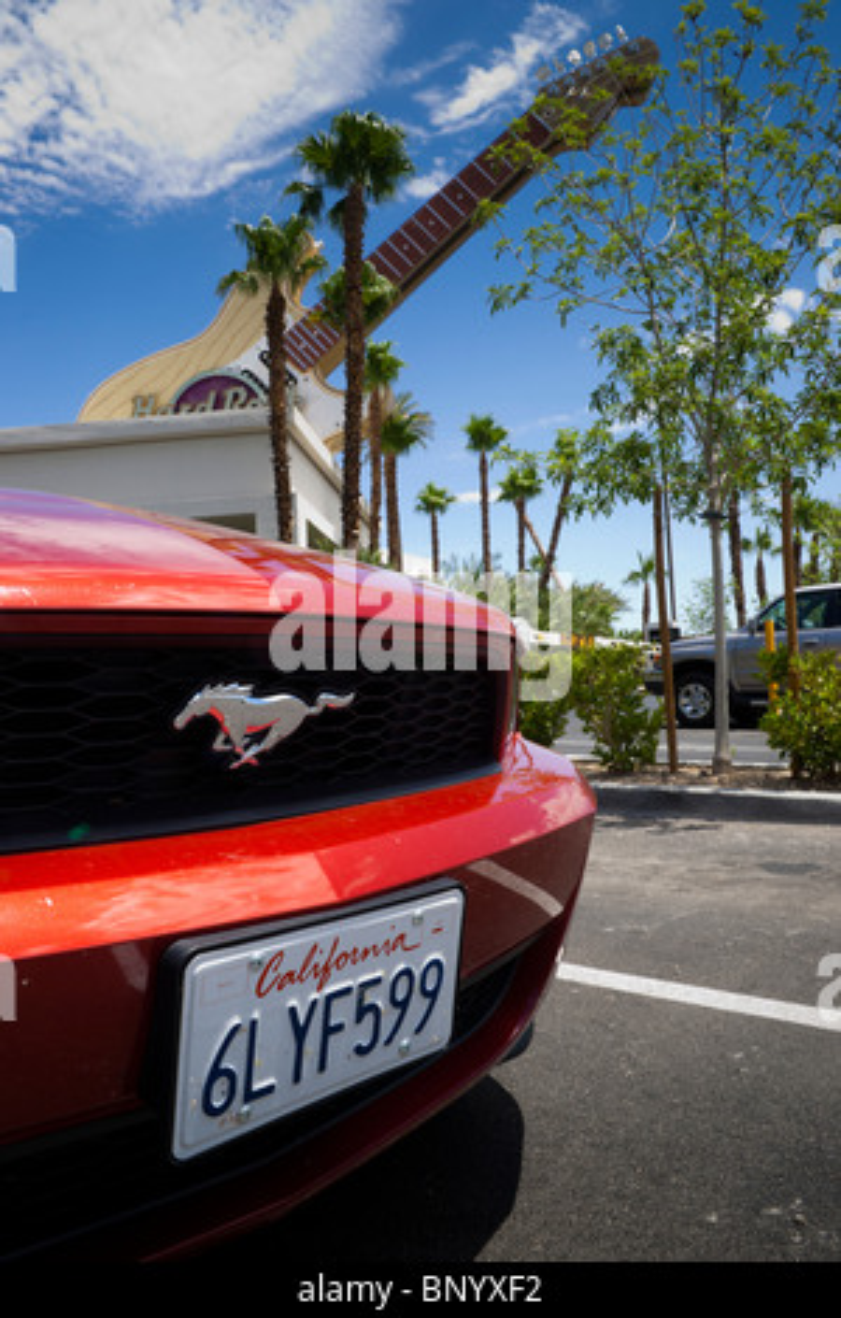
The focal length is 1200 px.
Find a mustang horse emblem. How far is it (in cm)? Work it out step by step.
Pixel: (253, 719)
Edges: (175, 722), (354, 696)
Apparent size = sqrt((354 - 175)**2 + (722 - 696)**2) = 181 px
Actual size ~ 15.5 cm
Distance = focal length * actual size / apparent size = 1200 * 15.5 / 181 = 102.8 cm
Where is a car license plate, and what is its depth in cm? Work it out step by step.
Pixel: (309, 1016)
Edges: (175, 1097), (461, 926)
Apparent size = sqrt((461 - 175)**2 + (1097 - 926)**2) = 333 px
Actual size ~ 28.0 cm
Distance = focal length * actual size / apparent size = 1200 * 28.0 / 333 = 100.9 cm
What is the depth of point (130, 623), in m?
1.008
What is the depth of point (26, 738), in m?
1.004
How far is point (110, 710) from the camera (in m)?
1.015
